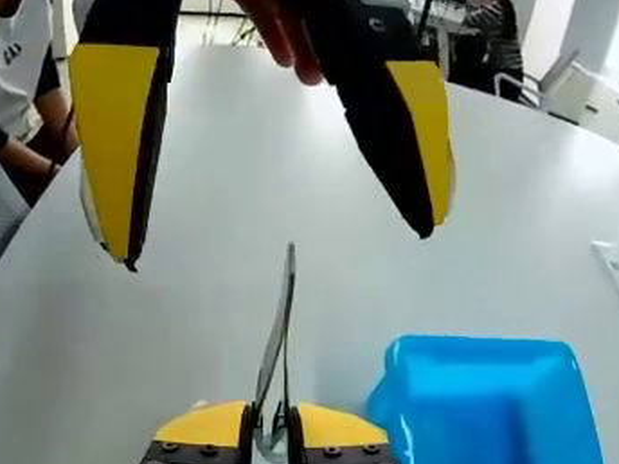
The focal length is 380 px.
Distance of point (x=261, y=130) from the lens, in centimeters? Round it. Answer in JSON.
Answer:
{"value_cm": 40}
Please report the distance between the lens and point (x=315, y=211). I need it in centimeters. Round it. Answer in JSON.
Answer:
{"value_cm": 31}
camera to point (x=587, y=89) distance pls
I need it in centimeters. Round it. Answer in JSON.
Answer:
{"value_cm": 276}
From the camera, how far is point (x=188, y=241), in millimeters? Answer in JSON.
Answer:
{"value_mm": 259}
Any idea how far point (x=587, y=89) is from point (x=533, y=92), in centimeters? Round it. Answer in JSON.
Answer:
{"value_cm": 198}
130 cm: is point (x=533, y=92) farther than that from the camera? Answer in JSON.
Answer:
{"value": true}
